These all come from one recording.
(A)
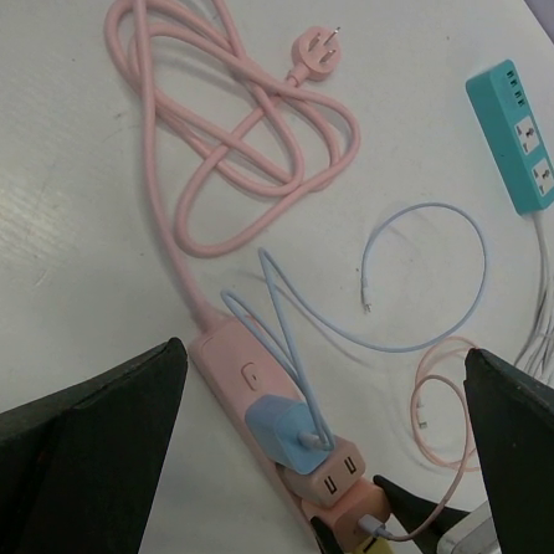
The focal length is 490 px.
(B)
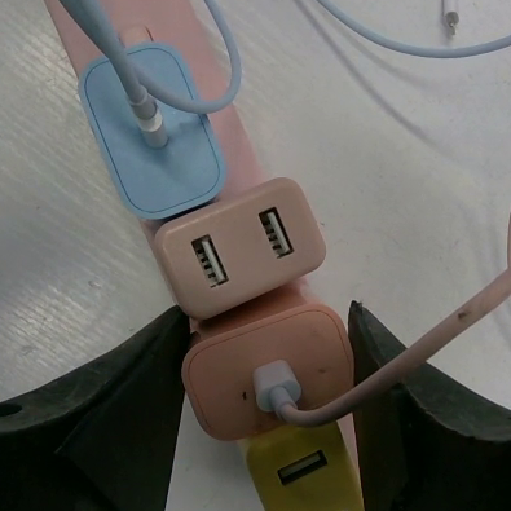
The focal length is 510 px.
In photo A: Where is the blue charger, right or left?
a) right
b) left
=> a)
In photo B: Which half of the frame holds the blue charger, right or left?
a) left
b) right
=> a)
